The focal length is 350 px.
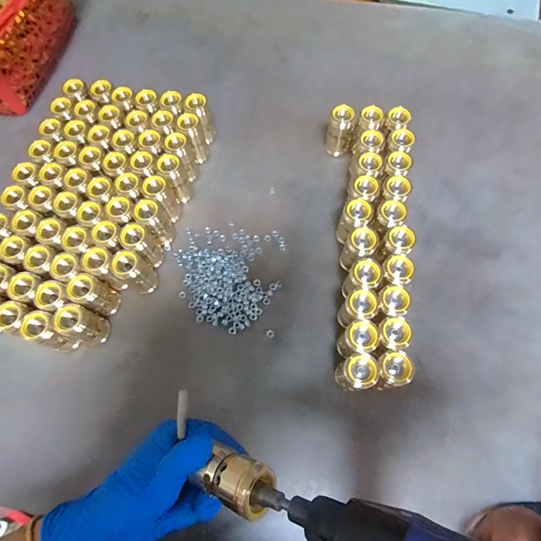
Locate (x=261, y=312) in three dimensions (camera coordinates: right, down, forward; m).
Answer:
(-0.010, 0.048, 0.402)

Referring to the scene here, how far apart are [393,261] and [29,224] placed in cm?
39.7

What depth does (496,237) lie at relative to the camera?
1.412 ft

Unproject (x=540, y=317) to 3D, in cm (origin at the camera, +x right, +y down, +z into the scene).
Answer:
(29.7, 5.1, 39.0)

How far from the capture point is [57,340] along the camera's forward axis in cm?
37.0

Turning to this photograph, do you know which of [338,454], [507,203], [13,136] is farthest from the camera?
[13,136]

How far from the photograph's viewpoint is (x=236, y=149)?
48.5 cm

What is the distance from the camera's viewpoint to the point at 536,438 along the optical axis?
0.349 metres

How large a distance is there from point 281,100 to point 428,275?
318 mm

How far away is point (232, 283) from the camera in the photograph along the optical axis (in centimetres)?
41.2

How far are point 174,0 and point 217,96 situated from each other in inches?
7.73

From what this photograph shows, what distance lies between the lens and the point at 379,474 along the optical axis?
13.11 inches

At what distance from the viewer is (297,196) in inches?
17.93

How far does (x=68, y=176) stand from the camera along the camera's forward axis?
0.411 metres

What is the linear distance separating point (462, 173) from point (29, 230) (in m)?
0.520

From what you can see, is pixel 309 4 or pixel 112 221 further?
pixel 309 4

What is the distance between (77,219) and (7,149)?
0.768ft

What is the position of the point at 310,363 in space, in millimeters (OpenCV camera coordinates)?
(43, 101, 385)

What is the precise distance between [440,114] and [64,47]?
585 millimetres

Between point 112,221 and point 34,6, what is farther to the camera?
point 34,6

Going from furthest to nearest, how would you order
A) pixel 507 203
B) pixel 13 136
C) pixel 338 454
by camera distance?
1. pixel 13 136
2. pixel 507 203
3. pixel 338 454

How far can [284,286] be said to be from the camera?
412 millimetres
